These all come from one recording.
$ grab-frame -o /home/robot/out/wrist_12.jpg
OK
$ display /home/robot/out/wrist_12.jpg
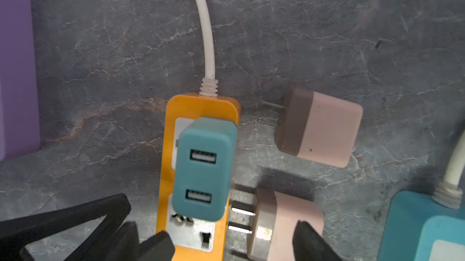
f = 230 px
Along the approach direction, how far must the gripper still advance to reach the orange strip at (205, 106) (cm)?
Something like 7.3 centimeters.

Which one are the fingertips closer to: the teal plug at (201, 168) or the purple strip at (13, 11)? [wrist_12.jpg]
It would be the teal plug.

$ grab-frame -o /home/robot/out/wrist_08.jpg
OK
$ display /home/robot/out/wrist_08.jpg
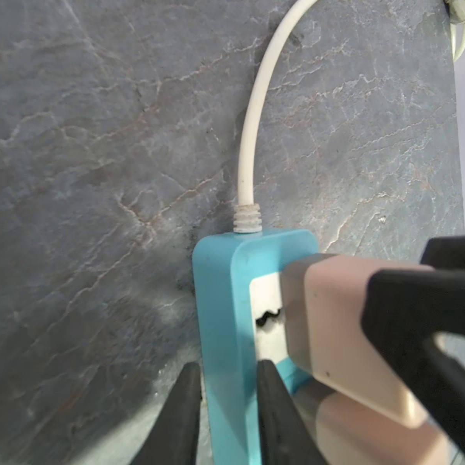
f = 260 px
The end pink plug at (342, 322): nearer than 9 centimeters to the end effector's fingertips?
Yes.

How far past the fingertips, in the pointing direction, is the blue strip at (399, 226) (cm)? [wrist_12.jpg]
About 4.1 centimeters along the axis.

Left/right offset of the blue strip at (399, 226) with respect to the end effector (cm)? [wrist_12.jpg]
Probably 12.5 centimeters right.

